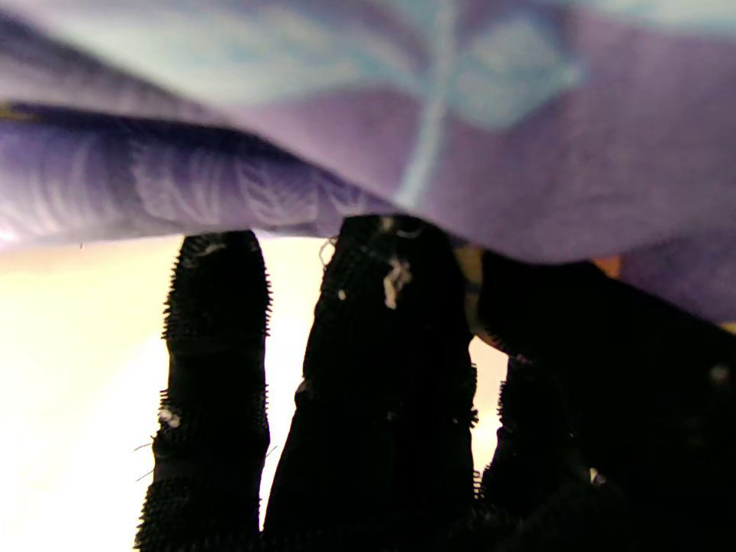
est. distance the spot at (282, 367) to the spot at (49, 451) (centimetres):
27
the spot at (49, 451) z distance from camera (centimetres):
50
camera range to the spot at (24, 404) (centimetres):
50
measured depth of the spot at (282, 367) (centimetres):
59
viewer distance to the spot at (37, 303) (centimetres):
51
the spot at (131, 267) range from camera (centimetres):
53
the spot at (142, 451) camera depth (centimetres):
53
